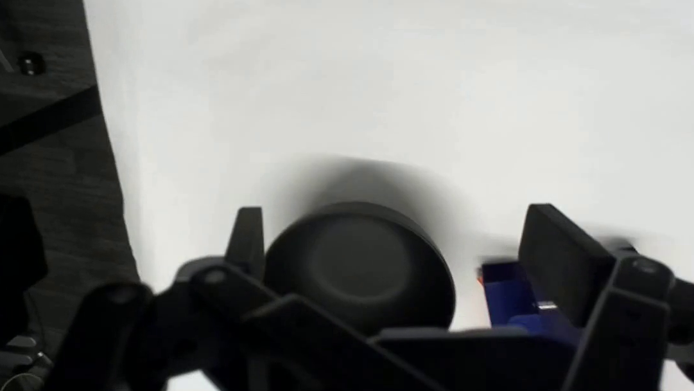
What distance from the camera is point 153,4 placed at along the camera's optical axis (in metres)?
0.416

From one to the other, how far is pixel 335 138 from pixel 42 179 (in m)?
1.635

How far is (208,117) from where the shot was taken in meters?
0.446

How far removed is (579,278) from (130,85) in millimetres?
444

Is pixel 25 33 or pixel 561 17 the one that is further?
pixel 25 33

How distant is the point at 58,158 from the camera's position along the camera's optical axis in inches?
62.73

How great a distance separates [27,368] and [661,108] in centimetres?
254.6

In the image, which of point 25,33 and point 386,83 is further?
point 25,33

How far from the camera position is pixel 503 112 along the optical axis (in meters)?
0.386

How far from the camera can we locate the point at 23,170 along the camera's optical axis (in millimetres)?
1651

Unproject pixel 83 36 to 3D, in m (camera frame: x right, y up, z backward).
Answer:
(-0.785, 0.470, -1.367)

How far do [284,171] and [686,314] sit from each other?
367mm

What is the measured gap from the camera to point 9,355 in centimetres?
206.0

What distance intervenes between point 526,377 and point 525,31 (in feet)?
1.084

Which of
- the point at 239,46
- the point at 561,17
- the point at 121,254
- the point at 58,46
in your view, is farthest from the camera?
the point at 121,254

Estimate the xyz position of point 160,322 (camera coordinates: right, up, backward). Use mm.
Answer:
(-41, -28, -101)

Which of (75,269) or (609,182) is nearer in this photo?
(609,182)

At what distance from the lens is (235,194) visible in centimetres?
46.7

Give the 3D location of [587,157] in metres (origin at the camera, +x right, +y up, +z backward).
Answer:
(0.192, 0.030, -0.385)

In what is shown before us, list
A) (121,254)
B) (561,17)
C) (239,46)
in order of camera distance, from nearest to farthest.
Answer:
(561,17), (239,46), (121,254)

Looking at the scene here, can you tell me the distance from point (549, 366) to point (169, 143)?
0.442m

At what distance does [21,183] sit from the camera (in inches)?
65.98

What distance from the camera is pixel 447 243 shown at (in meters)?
0.440
